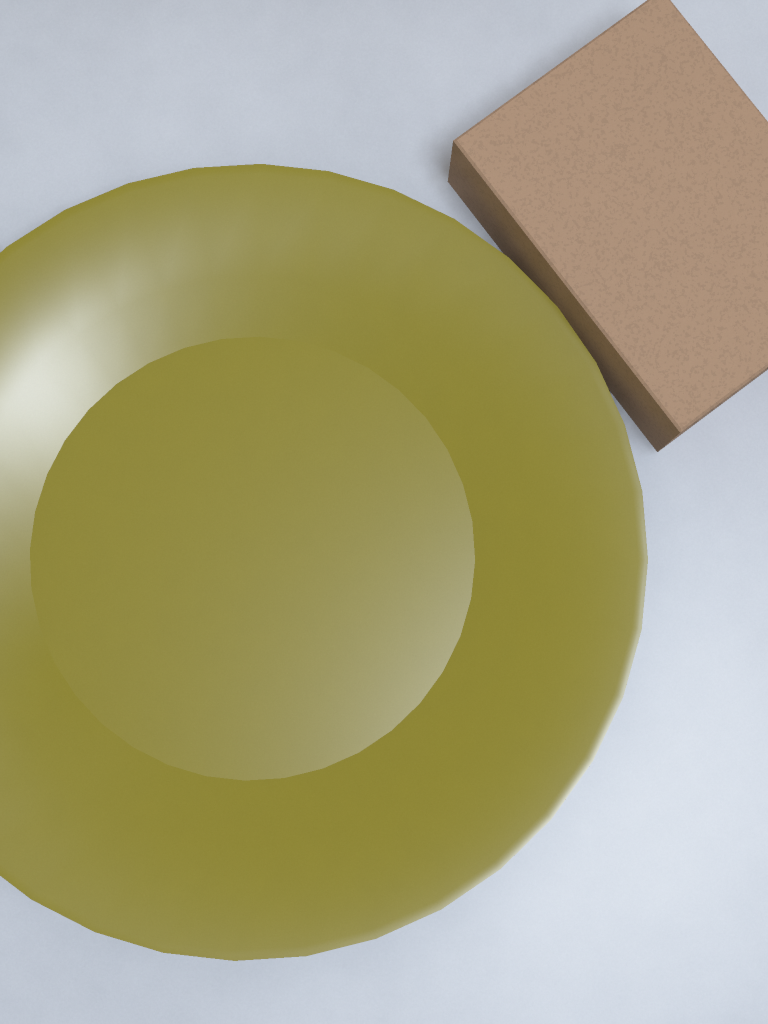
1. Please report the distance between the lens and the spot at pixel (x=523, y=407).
Around 47.5 cm.
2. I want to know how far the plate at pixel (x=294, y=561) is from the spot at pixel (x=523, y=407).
Around 8.5 cm.
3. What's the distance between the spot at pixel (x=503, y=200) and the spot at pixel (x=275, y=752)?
Around 17.9 cm.
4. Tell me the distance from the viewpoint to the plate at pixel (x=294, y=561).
Around 47.8 cm.
